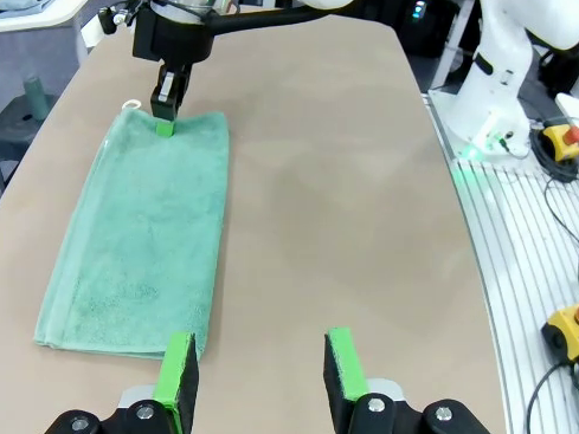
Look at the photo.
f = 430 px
Input: Compared with the point at column 391, row 351, is the point at column 454, row 253 closer to the camera?
(A) Yes
(B) No
Output: (B) No
Input: For the log: distance between the point at column 261, row 104 and the point at column 454, row 253?
(A) 75.4 cm
(B) 34.9 cm
(C) 163.1 cm
(D) 352.9 cm
Output: (B) 34.9 cm
Input: Give me the range from the camera to the point at column 520, row 374.
(A) 55.4 cm
(B) 96.7 cm
Output: (A) 55.4 cm
